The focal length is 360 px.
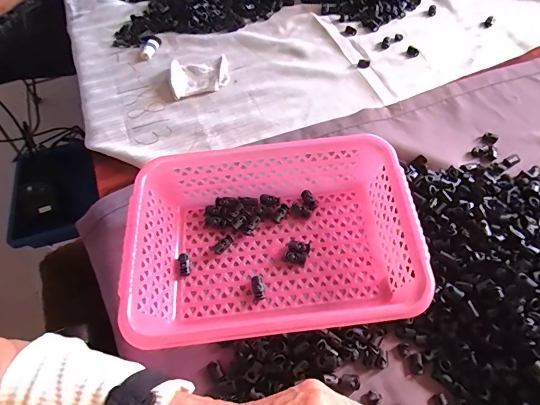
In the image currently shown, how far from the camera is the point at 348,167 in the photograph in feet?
1.519

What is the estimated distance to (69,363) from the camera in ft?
0.993

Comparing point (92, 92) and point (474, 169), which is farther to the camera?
point (92, 92)

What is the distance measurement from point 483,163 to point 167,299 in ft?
1.494

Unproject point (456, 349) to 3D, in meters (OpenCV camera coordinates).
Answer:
(0.194, 0.153, 0.357)

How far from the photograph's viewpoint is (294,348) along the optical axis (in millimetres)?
377

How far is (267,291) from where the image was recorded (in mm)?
426

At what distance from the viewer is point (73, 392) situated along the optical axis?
287 millimetres

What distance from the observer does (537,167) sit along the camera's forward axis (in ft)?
1.534

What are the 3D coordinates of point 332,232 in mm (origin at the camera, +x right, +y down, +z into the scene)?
(81, 38, 456)

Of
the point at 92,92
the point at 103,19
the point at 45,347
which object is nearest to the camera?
the point at 45,347

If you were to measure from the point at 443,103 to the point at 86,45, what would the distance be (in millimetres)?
638

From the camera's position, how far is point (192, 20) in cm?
66.7

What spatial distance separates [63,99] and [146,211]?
1.245 m

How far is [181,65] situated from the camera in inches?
24.69

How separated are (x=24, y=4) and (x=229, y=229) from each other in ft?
2.286

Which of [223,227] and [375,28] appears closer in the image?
[223,227]

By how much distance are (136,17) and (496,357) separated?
0.779 meters

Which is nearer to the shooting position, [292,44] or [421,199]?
[421,199]

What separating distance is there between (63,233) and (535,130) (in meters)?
0.914

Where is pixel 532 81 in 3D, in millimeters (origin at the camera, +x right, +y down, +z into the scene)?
(420, -194, 542)

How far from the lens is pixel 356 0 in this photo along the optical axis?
65.6 centimetres

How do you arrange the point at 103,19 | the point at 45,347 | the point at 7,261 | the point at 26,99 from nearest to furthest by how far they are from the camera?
the point at 45,347 < the point at 103,19 < the point at 26,99 < the point at 7,261
